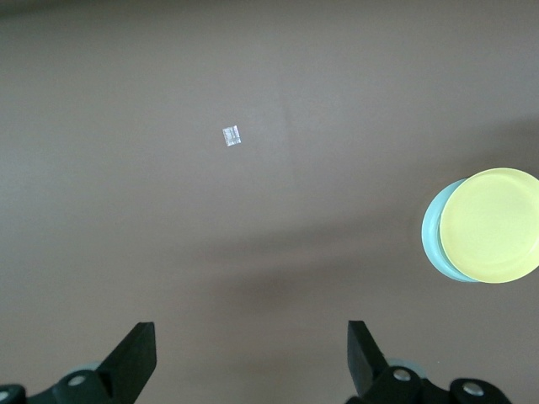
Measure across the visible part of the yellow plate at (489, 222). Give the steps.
Real size ≈ 17.1 cm
Edges: (489, 170), (489, 282)
Size in the image = 282 − 170 = 112 px
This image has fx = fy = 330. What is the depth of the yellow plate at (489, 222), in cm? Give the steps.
Depth = focal length × real size ÷ size in the image = 330 × 17.1 ÷ 112 = 50.4 cm
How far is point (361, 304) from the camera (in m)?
0.568
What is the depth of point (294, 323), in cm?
57.6
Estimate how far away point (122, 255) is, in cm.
56.6
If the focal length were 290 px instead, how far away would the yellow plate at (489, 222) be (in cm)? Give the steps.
Depth = focal length × real size ÷ size in the image = 290 × 17.1 ÷ 112 = 44.3 cm
